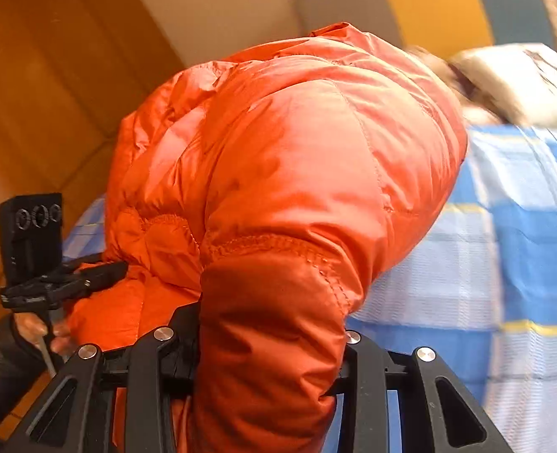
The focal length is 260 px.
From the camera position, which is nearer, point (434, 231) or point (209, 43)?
point (434, 231)

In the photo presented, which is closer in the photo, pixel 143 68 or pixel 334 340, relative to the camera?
pixel 334 340

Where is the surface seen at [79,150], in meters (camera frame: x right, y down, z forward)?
(-0.912, -0.352, 0.899)

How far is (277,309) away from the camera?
6.5 centimetres

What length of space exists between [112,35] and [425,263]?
165.1cm

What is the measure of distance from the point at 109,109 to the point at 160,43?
0.592 m

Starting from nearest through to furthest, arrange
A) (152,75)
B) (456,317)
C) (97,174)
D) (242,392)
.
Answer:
1. (242,392)
2. (456,317)
3. (97,174)
4. (152,75)

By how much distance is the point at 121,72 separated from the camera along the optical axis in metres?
1.013

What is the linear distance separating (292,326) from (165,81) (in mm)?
1642

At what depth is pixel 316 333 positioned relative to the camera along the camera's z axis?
6.4 centimetres

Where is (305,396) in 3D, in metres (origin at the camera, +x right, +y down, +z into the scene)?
(0.008, 0.047, 0.061)

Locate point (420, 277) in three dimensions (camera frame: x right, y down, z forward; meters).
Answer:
(0.148, 0.052, 0.238)

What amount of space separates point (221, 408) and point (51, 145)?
1277 mm

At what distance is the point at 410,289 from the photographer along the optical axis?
0.771ft

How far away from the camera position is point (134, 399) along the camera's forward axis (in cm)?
4.8

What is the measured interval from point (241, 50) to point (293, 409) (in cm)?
157.4

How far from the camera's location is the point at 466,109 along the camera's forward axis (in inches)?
20.41

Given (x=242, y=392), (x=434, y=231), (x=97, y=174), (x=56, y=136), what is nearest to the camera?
(x=242, y=392)

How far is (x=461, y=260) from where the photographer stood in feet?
0.741

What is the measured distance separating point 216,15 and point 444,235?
152.2 centimetres

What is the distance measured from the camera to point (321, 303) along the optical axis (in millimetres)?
66

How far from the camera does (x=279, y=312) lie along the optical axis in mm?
65

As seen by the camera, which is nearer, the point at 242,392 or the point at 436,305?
the point at 242,392
